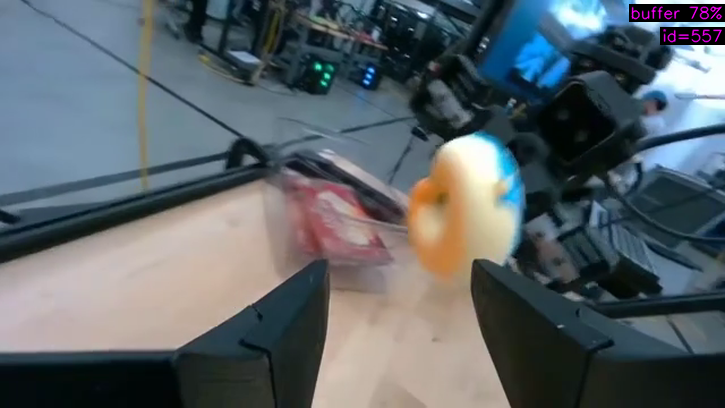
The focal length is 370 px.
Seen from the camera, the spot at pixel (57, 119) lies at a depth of 2.0 m.
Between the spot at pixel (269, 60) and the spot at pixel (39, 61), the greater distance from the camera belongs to the spot at pixel (269, 60).
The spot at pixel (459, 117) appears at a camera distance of 0.3 m.
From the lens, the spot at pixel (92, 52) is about 3.0 m away.
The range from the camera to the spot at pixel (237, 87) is 3.9 m.
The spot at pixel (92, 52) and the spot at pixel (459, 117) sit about 3.9 m from each other.
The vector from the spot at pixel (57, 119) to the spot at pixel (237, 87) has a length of 2.0 m.
